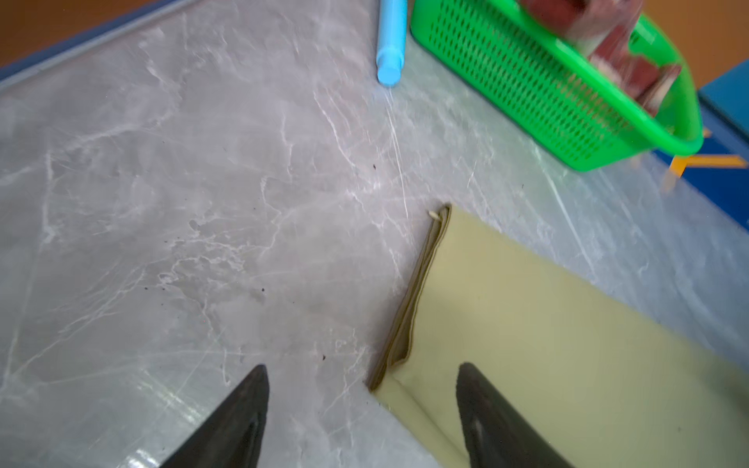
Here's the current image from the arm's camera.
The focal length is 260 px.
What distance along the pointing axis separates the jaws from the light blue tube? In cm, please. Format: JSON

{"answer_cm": 27.5}

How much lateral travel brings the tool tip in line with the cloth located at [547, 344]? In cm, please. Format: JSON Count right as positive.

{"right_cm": 17.0}

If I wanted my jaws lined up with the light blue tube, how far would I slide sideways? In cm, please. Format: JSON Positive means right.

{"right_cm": 3.2}

